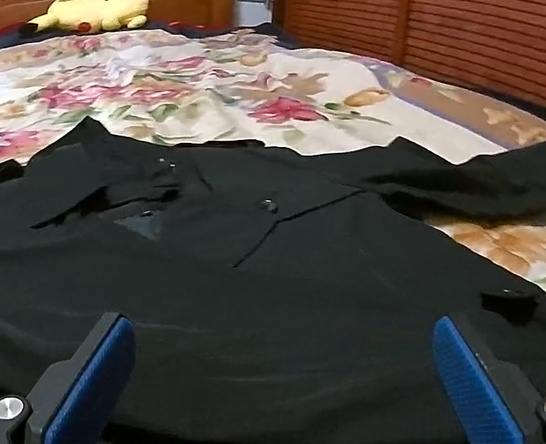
Tell me whether point (508, 158) is closer to the camera than point (114, 387). (yes/no)

No

Work out how far point (39, 56) is from the camera's viewpoint.

Roughly 1109 mm

Let me check the distance from point (196, 273) to point (114, 387).

Roughly 192 mm

which is deeper point (330, 204) or point (79, 368)

Point (330, 204)

depth check: point (172, 90) vs point (196, 273), which is farther

Point (172, 90)

